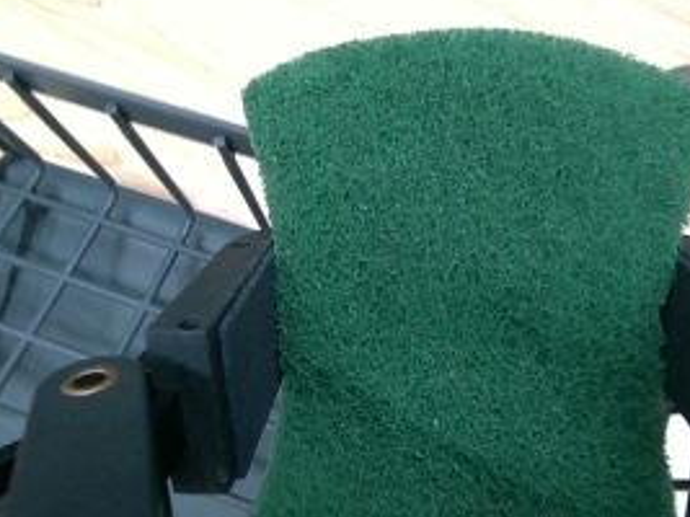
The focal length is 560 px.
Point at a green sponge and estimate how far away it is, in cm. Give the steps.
Position in the image: (479, 156)
Endpoints: (276, 291), (664, 293)
Apparent size = sqrt((664 - 276)**2 + (293 - 291)**2) = 388 px
Actual size ~ 5.9 cm
Depth = focal length * actual size / apparent size = 560 * 5.9 / 388 = 8.5 cm
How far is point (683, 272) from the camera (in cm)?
8.4
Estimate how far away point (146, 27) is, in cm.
26.2
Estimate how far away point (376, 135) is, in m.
0.082
